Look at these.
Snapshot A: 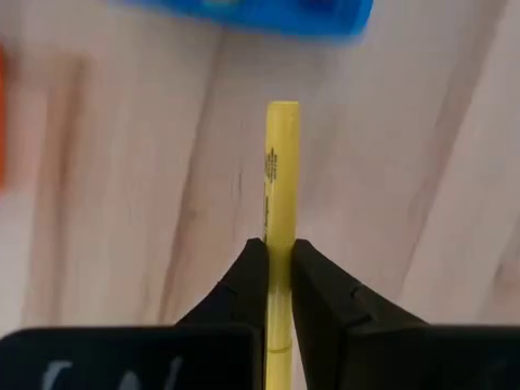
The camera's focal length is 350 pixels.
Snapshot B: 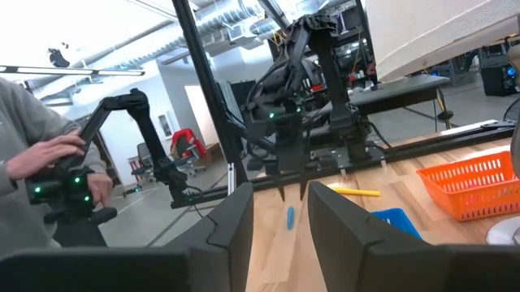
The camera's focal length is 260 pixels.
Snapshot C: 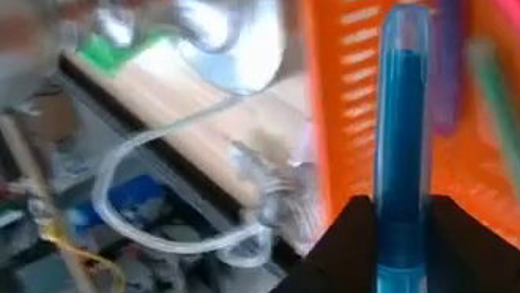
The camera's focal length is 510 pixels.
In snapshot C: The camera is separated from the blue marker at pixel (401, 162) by 8.9cm.
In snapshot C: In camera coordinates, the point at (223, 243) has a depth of 37.5cm.
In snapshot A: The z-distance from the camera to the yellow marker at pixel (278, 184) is 9.5cm.
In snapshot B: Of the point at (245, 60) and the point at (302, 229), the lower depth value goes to the point at (302, 229).
